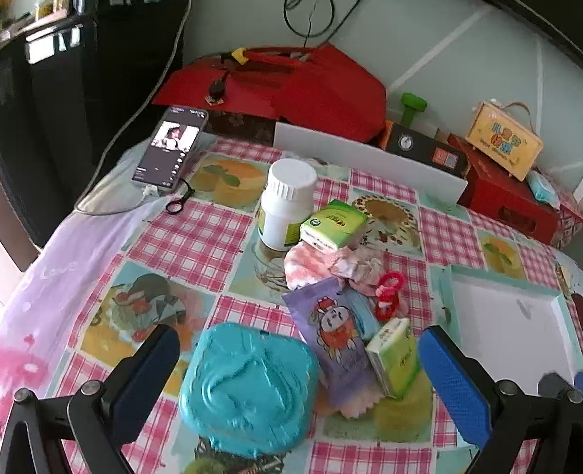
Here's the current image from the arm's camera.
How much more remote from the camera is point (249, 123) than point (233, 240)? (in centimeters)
30.0
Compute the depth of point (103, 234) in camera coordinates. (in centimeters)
30.2
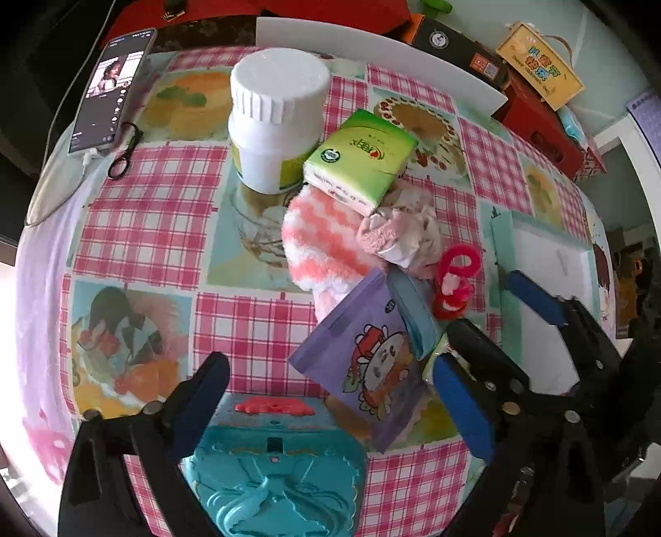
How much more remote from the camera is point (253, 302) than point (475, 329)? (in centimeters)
5.7
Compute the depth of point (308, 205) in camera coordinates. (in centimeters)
14.3
